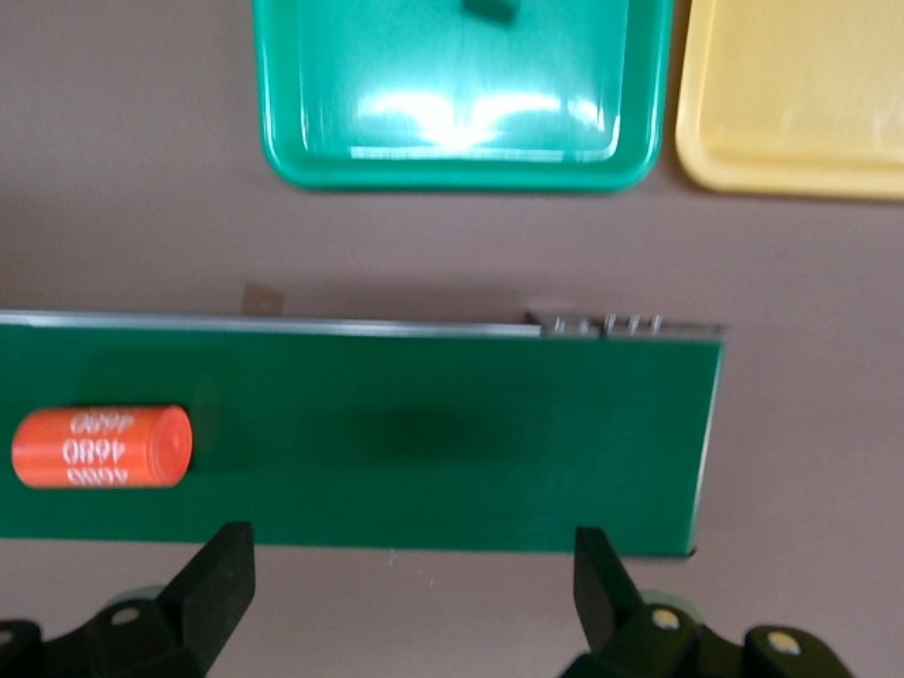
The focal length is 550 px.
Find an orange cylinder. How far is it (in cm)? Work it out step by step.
Pixel: (79, 445)
Opposite edges: (101, 407), (102, 486)
Span in the image = sqrt((102 - 101)^2 + (486 - 407)^2) = 79 px
Actual span ≈ 4.6 cm
Depth = focal length * actual span / span in the image = 550 * 4.6 / 79 = 32.0 cm
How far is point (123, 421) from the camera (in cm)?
31.1
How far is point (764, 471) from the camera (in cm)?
42.4
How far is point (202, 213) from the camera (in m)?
0.376
